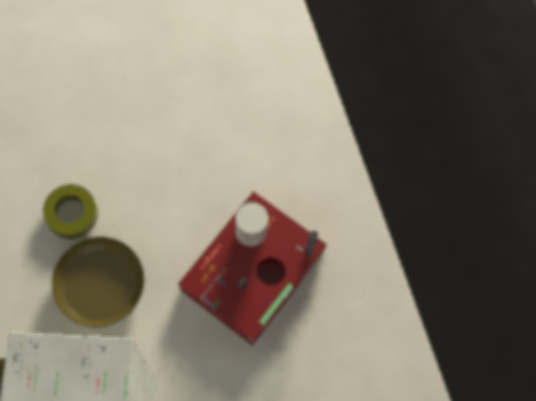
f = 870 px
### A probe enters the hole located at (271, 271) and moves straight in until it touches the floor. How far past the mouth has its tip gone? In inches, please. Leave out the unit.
0.9

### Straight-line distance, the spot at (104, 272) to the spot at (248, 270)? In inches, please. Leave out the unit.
6.0

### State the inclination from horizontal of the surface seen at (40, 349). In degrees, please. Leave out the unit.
0

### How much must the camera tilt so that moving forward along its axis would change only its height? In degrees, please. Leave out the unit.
20

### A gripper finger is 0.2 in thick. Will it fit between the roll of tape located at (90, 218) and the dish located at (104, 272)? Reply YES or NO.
YES

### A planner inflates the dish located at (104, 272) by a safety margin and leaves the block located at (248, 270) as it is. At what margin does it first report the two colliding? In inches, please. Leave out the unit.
1.3

